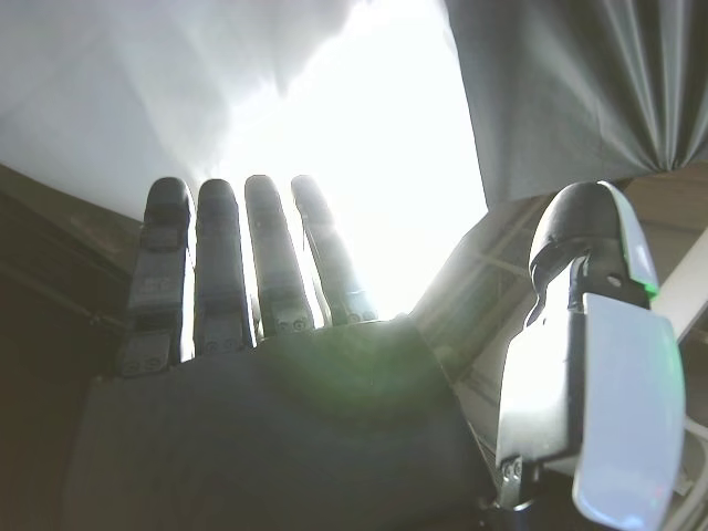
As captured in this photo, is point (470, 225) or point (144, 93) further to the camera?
point (470, 225)

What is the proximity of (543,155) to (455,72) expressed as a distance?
18.23 inches

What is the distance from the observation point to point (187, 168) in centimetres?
47.4

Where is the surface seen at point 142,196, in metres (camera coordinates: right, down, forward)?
(-0.282, -0.104, 0.450)

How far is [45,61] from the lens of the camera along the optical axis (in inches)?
12.84

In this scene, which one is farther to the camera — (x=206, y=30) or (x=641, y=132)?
(x=641, y=132)

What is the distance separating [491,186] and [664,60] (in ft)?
1.730

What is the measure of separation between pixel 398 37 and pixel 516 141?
24.12 inches

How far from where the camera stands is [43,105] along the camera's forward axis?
340mm

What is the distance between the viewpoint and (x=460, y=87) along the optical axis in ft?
2.767

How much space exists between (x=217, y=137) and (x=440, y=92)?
54.4cm

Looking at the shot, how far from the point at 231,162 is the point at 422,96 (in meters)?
0.462

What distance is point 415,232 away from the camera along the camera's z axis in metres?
0.967

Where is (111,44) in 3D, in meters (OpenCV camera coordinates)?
(-0.263, -0.246, 0.358)

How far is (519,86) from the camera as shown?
97.4cm

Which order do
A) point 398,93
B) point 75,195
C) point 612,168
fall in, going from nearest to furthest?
point 75,195, point 398,93, point 612,168

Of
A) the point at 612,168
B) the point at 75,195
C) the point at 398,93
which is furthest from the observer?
the point at 612,168

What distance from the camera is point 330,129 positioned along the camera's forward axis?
617mm

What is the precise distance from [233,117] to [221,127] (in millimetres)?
23

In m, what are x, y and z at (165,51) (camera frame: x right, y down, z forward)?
(-0.224, -0.262, 0.396)

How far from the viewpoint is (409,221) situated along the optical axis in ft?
3.036

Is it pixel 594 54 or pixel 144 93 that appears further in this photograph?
pixel 594 54

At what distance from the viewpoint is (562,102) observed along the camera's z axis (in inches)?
37.94
